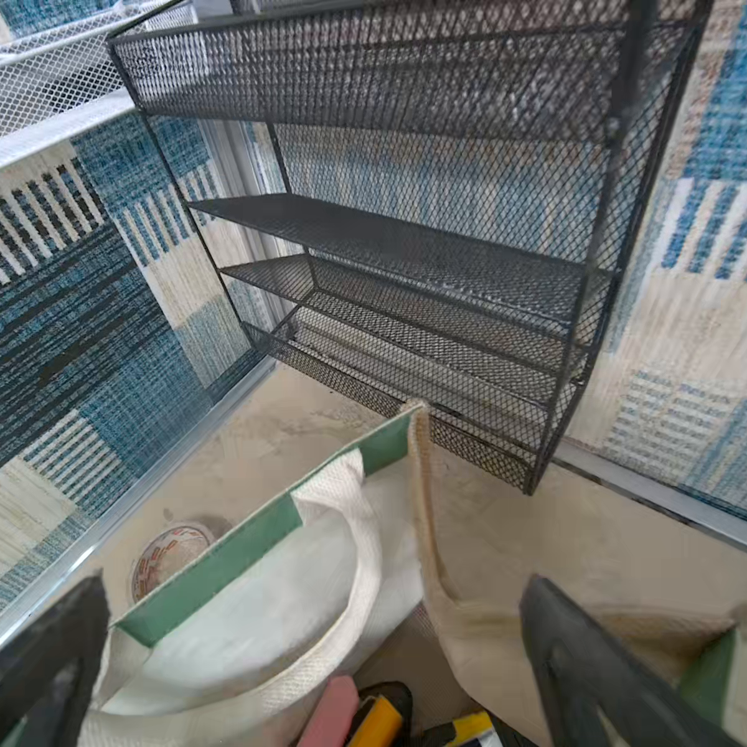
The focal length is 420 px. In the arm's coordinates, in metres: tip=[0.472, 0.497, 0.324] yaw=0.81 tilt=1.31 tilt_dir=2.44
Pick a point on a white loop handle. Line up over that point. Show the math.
White loop handle: pixel (364, 569)
Spot straight below the gripper: below the picture
Offset right in the picture ≈ -0.001 m
Offset up in the picture ≈ 0.064 m
Picture right, in the arm's axes = (cos(yaw), sin(yaw)) = (cos(0.81), sin(0.81)) = (0.689, 0.724)
Picture up, in the arm's axes = (-sin(yaw), cos(yaw)) = (-0.724, 0.689)
Move = offset right × picture right + offset up × picture up = -0.001 × (0.689, 0.724) + 0.064 × (-0.724, 0.689) = (-0.047, 0.043) m
New position = tip + move = (0.472, 0.497) + (-0.047, 0.043) = (0.425, 0.540) m
Distance to move = √((-0.047)² + 0.043²) = 0.064 m
Lined up already (within 0.02 m)? 0.064 ≥ 0.02, so no
